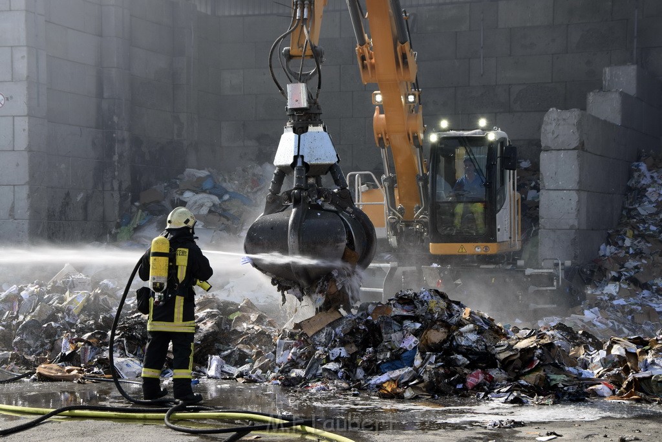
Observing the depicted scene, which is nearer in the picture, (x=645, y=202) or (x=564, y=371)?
(x=564, y=371)

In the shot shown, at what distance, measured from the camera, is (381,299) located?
74.9ft

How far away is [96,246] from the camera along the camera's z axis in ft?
97.0

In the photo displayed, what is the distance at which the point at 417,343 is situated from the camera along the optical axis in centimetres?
1468

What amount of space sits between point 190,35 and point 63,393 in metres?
21.8

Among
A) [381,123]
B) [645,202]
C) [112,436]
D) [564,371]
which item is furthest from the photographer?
[645,202]

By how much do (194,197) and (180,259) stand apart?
20009 millimetres

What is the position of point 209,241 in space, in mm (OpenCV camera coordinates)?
(-2335, 384, 30500)

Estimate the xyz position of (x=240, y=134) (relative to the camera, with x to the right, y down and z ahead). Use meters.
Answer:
(-2.08, -1.96, 36.37)

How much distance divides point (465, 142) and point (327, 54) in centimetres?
1249

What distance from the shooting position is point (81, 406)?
11859 millimetres

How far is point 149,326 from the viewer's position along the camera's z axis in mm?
13195

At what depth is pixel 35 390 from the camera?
563 inches

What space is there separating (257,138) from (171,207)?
3.91 meters

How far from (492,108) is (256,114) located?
5882mm

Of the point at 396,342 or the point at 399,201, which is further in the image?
the point at 399,201

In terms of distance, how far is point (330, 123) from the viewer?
3503 centimetres

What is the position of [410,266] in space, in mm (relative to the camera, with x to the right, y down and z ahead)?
(1201, 686, 24141)

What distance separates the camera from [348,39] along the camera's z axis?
3462 centimetres

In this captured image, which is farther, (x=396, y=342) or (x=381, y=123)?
(x=381, y=123)

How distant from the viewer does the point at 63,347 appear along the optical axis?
16828mm

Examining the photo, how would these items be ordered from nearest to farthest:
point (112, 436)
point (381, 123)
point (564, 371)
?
point (112, 436) < point (564, 371) < point (381, 123)

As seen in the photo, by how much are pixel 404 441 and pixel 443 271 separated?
1393 cm
